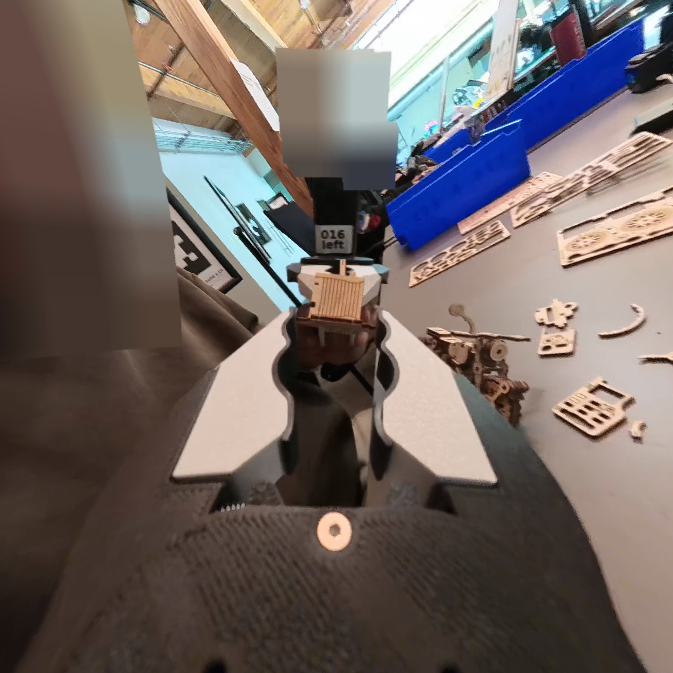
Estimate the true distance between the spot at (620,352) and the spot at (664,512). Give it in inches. 4.1
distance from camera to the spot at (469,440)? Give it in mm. 70
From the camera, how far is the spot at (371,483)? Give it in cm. 23.0
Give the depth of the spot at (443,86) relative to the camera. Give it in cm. 194.8
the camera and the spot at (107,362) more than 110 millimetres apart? yes
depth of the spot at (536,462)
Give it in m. 0.065
